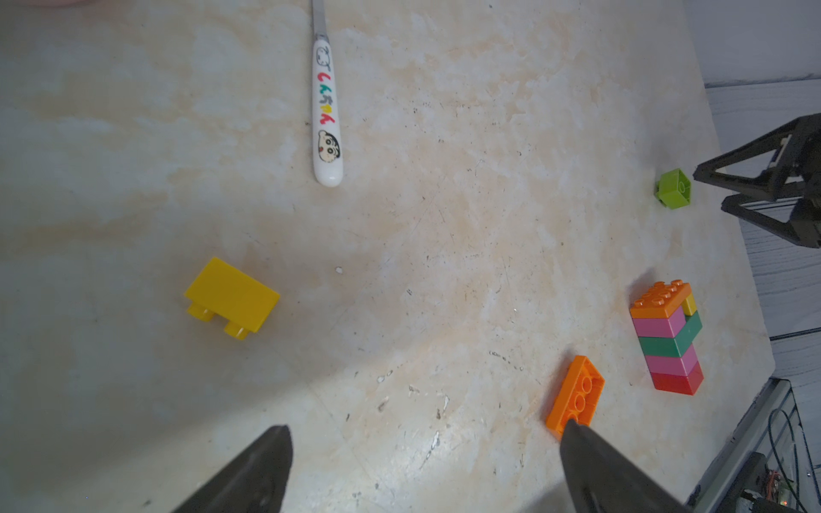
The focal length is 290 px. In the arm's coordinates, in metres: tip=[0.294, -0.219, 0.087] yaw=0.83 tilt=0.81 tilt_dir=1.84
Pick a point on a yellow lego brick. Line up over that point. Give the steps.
Yellow lego brick: at (223, 293)
Where the gripper would land: (355, 393)
Gap right in the picture ≈ -0.065 m
Gap up in the picture ≈ 0.047 m
Picture right, in the arm's axes = (cos(yaw), sin(yaw)) = (cos(0.83), sin(0.83)) = (0.675, 0.738)
Picture up, in the arm's axes = (-sin(yaw), cos(yaw)) = (-0.738, 0.675)
Move = gap right * picture right + gap up * picture up = -0.065 * (0.675, 0.738) + 0.047 * (-0.738, 0.675) = (-0.079, -0.016) m
New position = tip + move = (0.294, -0.219) + (-0.079, -0.016) = (0.215, -0.235) m
Length of the move = sqrt((-0.079)^2 + (-0.016)^2) = 0.081 m
Lined up already (within 0.02 m)? 0.081 >= 0.02, so no
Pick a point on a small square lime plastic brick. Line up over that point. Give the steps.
Small square lime plastic brick: at (674, 184)
Where the gripper would land: (355, 393)
Gap right in the picture ≈ 0.363 m
Gap up in the picture ≈ 0.188 m
Picture right, in the arm's axes = (cos(yaw), sin(yaw)) = (cos(0.83), sin(0.83)) = (0.675, 0.738)
Picture up, in the arm's axes = (-sin(yaw), cos(yaw)) = (-0.738, 0.675)
Move = gap right * picture right + gap up * picture up = 0.363 * (0.675, 0.738) + 0.188 * (-0.738, 0.675) = (0.106, 0.395) m
New position = tip + move = (0.294, -0.219) + (0.106, 0.395) = (0.400, 0.176) m
Length of the move = sqrt(0.106^2 + 0.395^2) = 0.409 m
Lined up already (within 0.02 m)? 0.409 >= 0.02, so no
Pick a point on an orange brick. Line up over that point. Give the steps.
Orange brick: at (660, 302)
Where the gripper would land: (355, 393)
Gap right in the picture ≈ 0.285 m
Gap up in the picture ≈ 0.056 m
Picture right, in the arm's axes = (cos(yaw), sin(yaw)) = (cos(0.83), sin(0.83)) = (0.675, 0.738)
Picture up, in the arm's axes = (-sin(yaw), cos(yaw)) = (-0.738, 0.675)
Move = gap right * picture right + gap up * picture up = 0.285 * (0.675, 0.738) + 0.056 * (-0.738, 0.675) = (0.151, 0.248) m
New position = tip + move = (0.294, -0.219) + (0.151, 0.248) = (0.445, 0.029) m
Length of the move = sqrt(0.151^2 + 0.248^2) = 0.290 m
Lined up already (within 0.02 m)? 0.290 >= 0.02, so no
